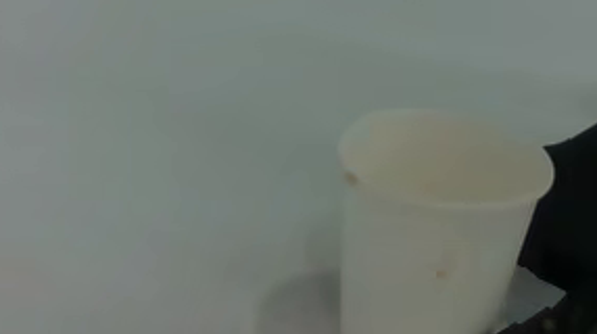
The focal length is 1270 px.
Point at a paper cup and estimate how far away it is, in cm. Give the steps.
Position in the image: (435, 251)
Opposite edges: (343, 216), (510, 283)
Span in the image = √((510 - 343)² + (283 - 216)²) = 180 px
Physical span ≈ 6.1 cm
Distance from the camera = focal length × physical span / span in the image = 1270 × 6.1 / 180 = 43.0 cm
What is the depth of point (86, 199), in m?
0.531
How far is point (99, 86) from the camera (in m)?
0.631
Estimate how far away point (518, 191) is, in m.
0.430
